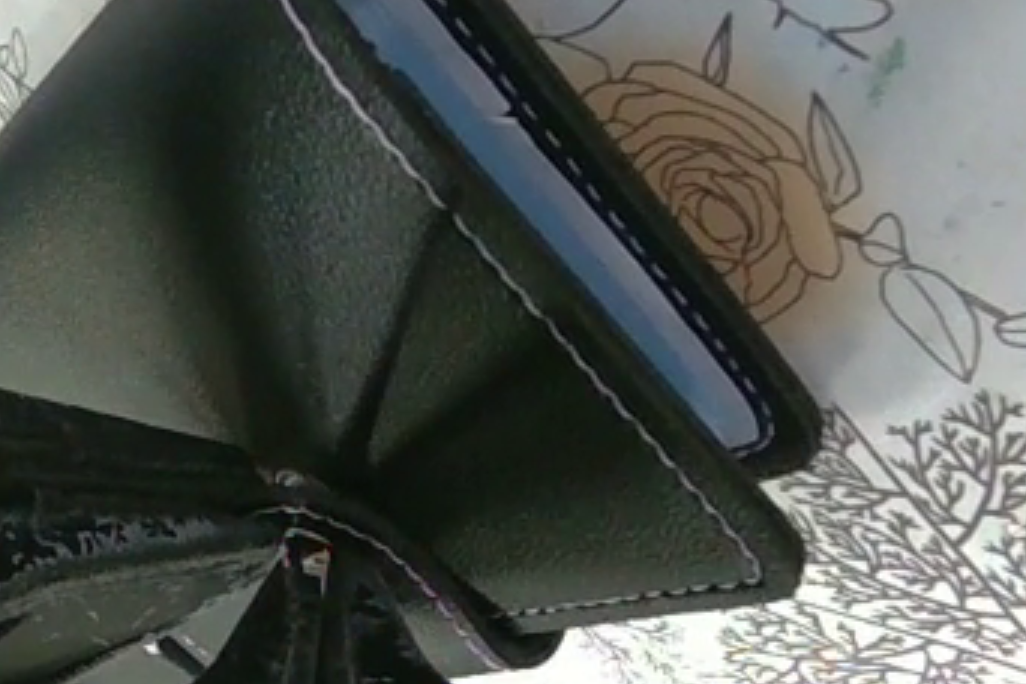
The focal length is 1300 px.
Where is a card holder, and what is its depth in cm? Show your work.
Location: (307, 247)
Edges: (73, 45), (741, 601)
Size in the image = √((741 − 73)² + (601 − 45)²) = 869 px
Real size ≈ 8.0 cm
Depth = focal length × real size ÷ size in the image = 1300 × 8.0 ÷ 869 = 12.0 cm
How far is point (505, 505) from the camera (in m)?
0.13
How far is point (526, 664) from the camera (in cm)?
14.5
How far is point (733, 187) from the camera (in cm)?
10.8
